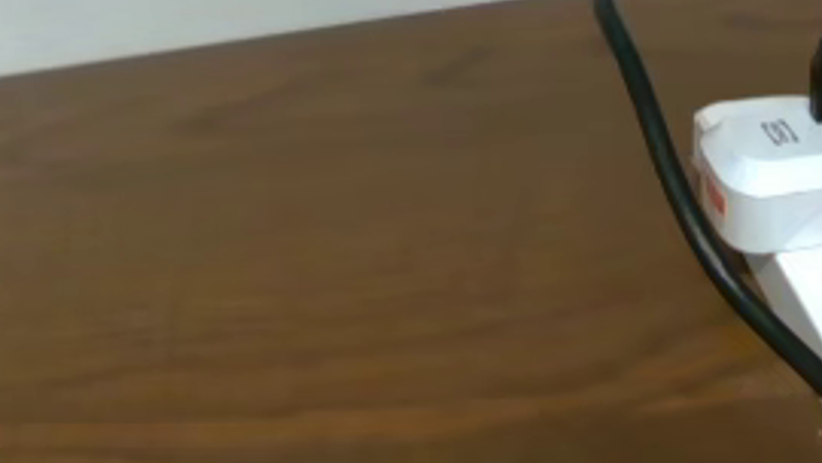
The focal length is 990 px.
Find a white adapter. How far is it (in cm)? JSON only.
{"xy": [802, 181], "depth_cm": 32.5}
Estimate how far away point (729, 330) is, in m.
0.334
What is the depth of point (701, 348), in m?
0.328
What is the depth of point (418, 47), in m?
0.567
